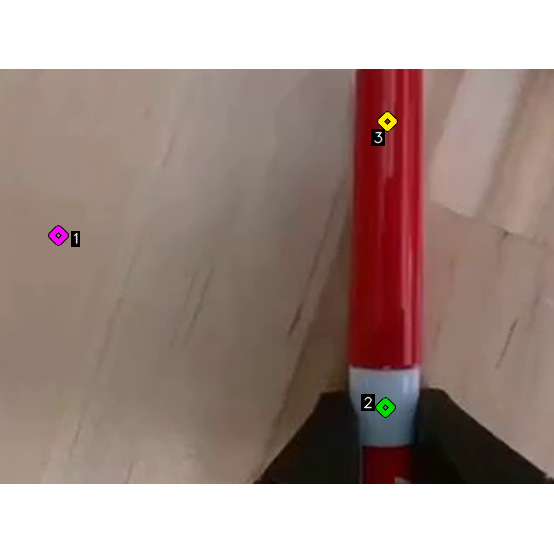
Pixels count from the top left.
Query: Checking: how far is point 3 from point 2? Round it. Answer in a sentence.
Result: The estimated distance from point 2 to point 3 is 4 centimeters.
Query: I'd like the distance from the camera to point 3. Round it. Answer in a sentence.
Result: Point 3 has a depth from the camera of 9 centimeters.
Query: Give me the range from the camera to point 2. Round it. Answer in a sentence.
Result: The depth at point 2 is 9 centimeters.
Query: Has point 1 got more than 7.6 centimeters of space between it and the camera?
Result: Yes
